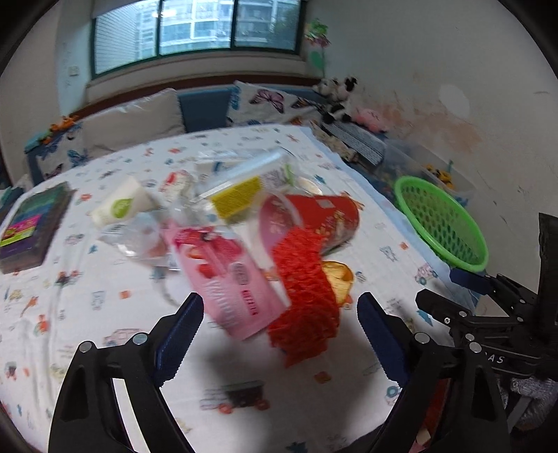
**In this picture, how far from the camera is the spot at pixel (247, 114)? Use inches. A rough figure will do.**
Approx. 42 in

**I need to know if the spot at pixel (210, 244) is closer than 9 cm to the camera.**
No

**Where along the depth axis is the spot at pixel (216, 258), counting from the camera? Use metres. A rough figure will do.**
Approx. 0.18 m

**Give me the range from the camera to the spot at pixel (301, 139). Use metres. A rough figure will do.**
Approx. 0.53 m

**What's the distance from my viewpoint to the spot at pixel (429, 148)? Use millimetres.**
Approx. 860 mm

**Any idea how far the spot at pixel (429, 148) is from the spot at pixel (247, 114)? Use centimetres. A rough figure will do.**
Approx. 102 cm

